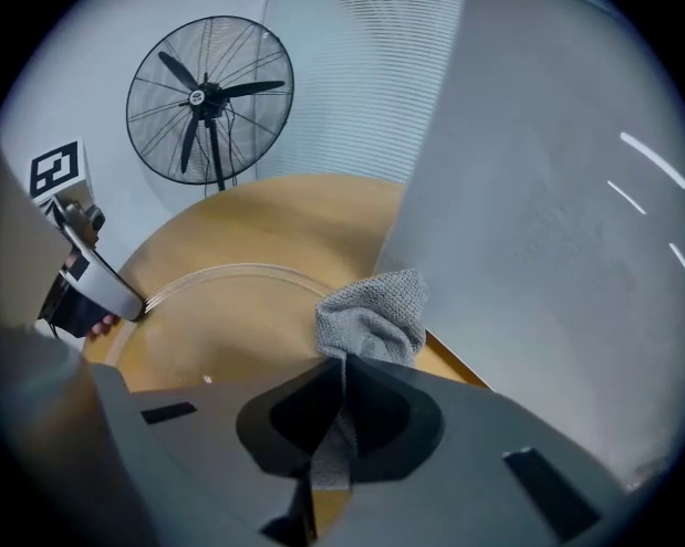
1. Does the point at (325, 180) or the point at (364, 154) sit farther from the camera?
point at (364, 154)
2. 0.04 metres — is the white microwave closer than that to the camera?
can't see any white microwave
